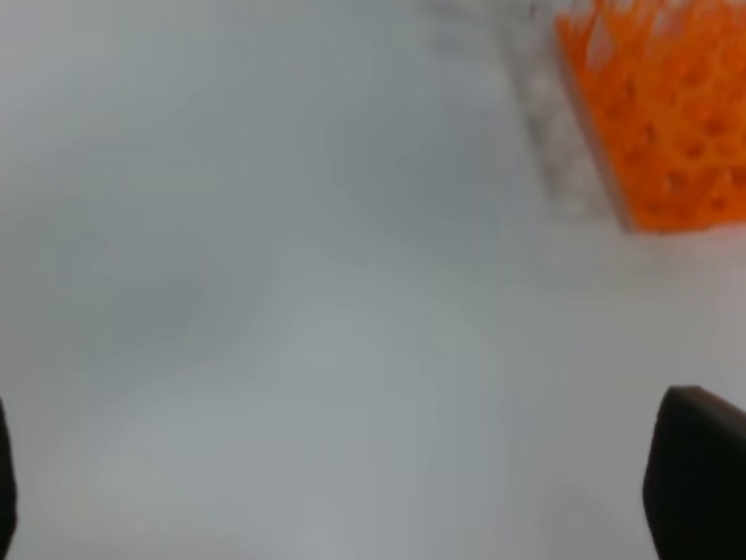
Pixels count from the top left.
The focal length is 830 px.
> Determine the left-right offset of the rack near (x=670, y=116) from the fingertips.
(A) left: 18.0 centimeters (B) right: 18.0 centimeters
B
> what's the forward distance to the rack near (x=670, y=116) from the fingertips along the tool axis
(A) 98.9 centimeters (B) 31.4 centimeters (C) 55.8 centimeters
B
